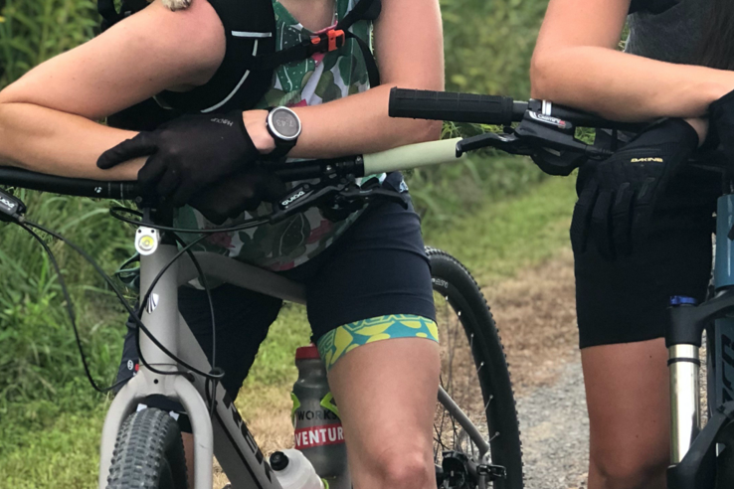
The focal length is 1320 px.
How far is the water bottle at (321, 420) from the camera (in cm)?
296.3
